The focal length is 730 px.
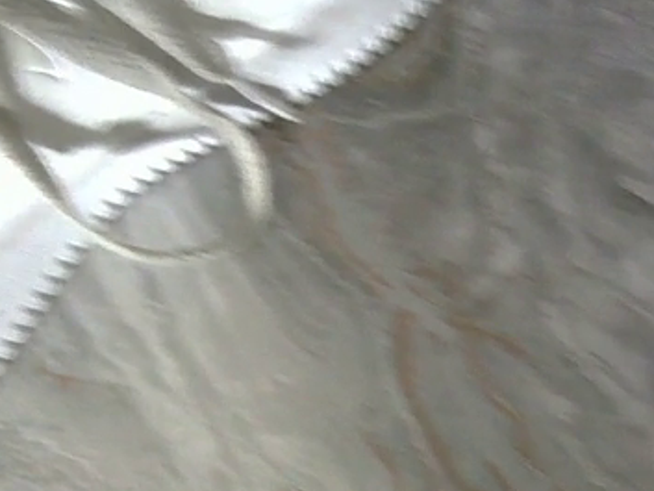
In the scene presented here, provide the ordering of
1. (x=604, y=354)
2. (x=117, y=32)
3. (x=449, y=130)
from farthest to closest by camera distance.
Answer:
1. (x=449, y=130)
2. (x=604, y=354)
3. (x=117, y=32)

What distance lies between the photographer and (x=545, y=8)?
0.190 metres

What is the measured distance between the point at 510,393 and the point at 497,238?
0.122 feet

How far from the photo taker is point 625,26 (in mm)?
184

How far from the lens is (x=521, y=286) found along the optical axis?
0.168m

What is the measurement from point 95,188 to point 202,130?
0.030 m

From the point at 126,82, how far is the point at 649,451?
0.435 feet

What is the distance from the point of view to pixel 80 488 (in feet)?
0.562

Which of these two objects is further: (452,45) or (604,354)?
(452,45)

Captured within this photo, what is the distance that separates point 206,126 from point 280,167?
0.021m

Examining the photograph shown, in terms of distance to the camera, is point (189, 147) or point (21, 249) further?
point (189, 147)

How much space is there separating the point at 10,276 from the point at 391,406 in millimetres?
93

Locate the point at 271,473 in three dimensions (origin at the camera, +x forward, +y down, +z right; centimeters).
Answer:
(16.4, 5.3, -1.3)

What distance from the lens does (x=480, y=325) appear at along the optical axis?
0.166 meters

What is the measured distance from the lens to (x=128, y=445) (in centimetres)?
17.3

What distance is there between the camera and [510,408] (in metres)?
0.159

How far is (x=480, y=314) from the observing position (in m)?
0.167

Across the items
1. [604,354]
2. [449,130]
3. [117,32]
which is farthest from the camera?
[449,130]

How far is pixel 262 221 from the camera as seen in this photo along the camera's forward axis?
0.607 feet

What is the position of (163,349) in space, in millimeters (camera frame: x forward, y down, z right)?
(179, 26, -40)

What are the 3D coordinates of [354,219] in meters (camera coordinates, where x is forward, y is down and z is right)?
(0.181, -0.006, 0.007)

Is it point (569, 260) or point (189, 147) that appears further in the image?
point (189, 147)

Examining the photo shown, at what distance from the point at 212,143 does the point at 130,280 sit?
1.64 inches
